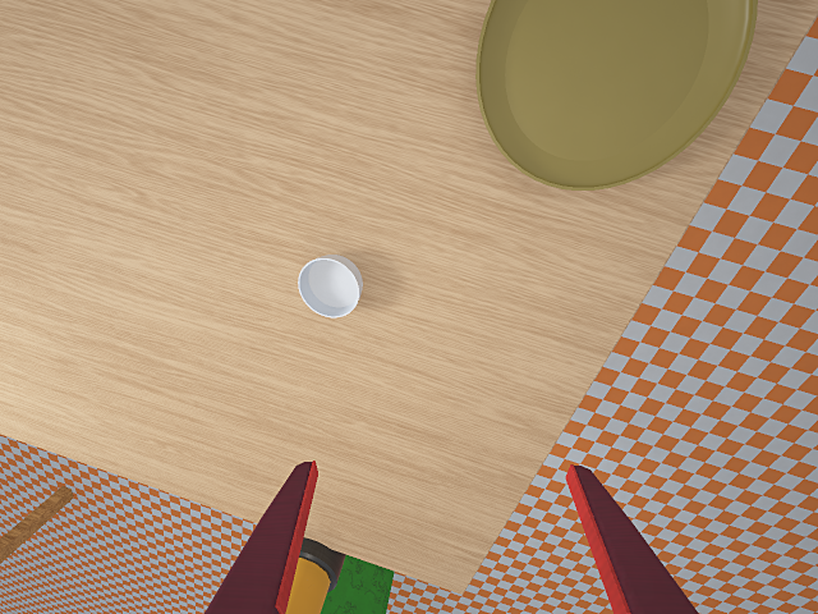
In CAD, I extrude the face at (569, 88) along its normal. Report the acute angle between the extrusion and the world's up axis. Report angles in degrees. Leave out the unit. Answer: 0
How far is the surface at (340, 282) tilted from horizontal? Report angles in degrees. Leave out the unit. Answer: 0
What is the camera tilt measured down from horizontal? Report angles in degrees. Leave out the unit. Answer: 63
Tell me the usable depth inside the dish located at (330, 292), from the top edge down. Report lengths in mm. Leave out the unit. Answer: 13
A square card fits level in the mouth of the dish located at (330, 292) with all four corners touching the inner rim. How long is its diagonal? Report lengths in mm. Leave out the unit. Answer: 48
